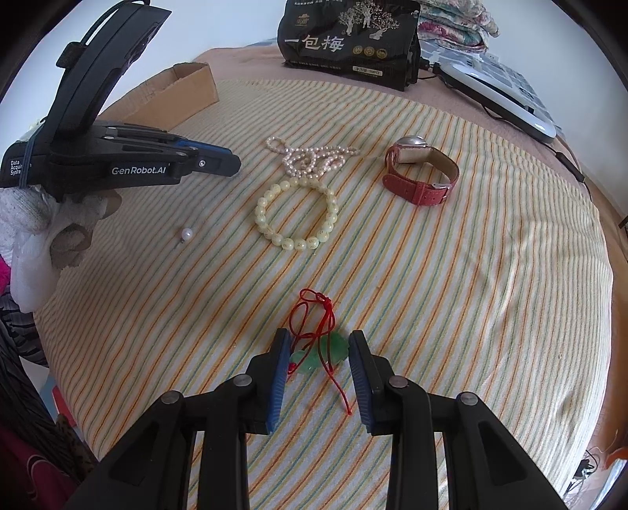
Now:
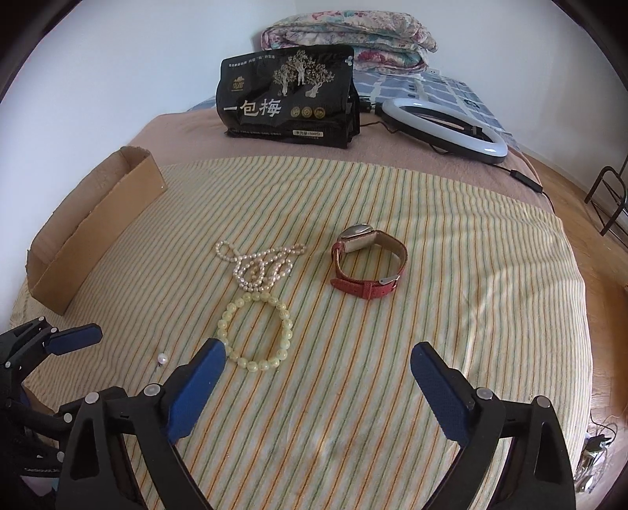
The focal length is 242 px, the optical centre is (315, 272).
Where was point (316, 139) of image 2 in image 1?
[375, 77]
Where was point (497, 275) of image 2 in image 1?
[539, 225]
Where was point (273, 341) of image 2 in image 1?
[315, 224]
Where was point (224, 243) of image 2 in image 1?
[276, 138]
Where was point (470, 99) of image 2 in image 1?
[525, 88]
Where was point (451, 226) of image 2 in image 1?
[499, 169]
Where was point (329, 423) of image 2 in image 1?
[363, 319]
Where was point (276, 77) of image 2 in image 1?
[341, 18]
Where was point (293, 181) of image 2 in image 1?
[350, 102]
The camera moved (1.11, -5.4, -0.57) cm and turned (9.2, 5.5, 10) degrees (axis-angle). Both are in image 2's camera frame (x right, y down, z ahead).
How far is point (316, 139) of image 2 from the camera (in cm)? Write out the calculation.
In image 1: (375, 77)
Lens distortion: too large to triangulate
Depth by eye ≈ 30.8 cm
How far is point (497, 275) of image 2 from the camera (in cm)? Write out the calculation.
In image 1: (539, 225)
Lens distortion: too large to triangulate
Depth by eye ≈ 17.7 cm
